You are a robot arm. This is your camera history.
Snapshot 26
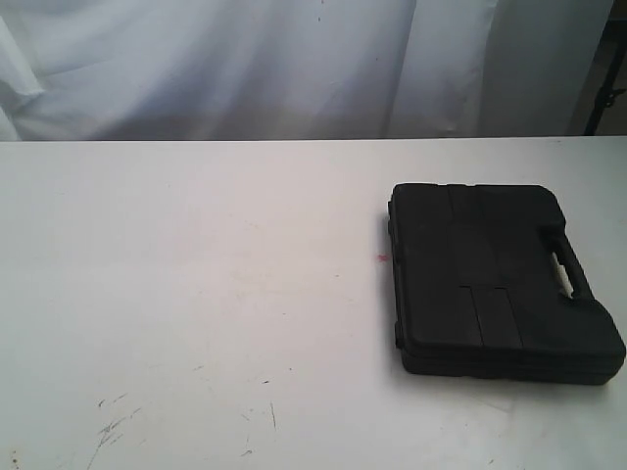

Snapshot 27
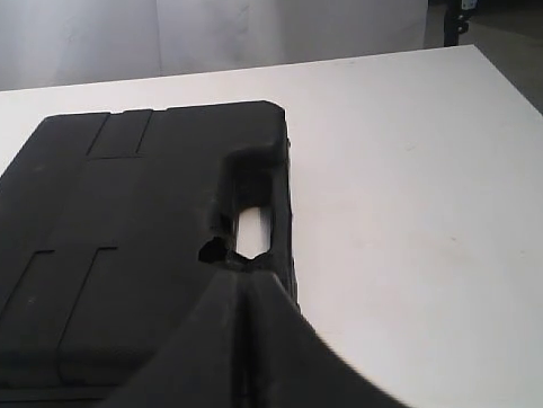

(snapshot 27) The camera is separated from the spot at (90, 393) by 27.7 centimeters.
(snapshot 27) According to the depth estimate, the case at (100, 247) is 32.6 centimeters from the camera.
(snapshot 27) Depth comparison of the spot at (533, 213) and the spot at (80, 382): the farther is the spot at (533, 213).
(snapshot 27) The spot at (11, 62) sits 83.2 centimeters from the camera.
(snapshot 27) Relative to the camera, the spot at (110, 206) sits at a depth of 36.1 centimeters.
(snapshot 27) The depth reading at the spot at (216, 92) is 62.4 centimeters.
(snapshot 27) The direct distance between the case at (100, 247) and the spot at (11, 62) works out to 63.5 centimeters.
